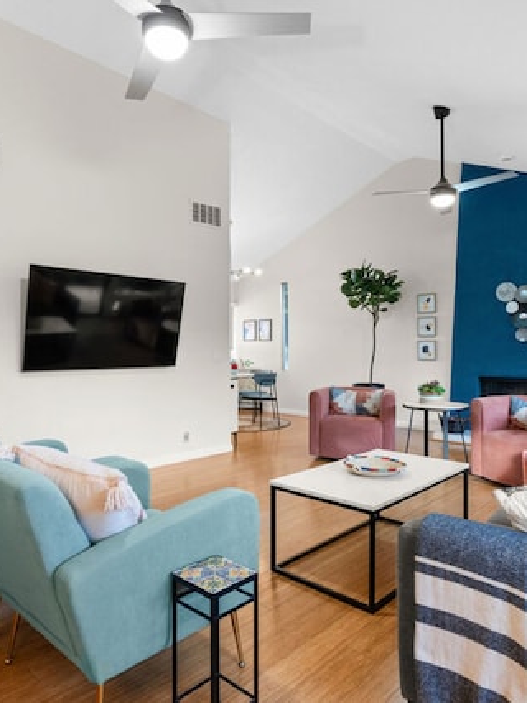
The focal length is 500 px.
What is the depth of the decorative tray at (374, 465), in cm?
305.7
